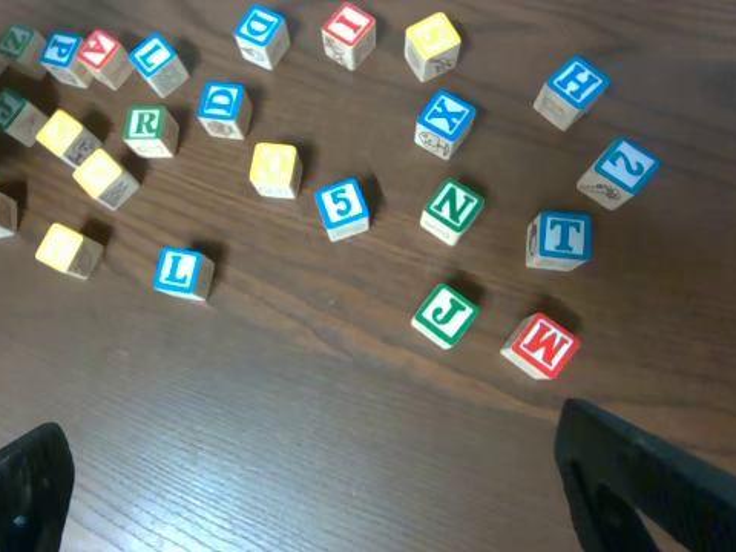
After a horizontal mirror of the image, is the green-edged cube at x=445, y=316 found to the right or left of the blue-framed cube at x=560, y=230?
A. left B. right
B.
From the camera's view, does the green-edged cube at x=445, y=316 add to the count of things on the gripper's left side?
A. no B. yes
A.
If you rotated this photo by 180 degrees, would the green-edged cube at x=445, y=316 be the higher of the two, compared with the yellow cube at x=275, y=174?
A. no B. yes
B.
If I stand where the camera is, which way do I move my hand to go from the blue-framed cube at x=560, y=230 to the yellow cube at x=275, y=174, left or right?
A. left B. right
A.
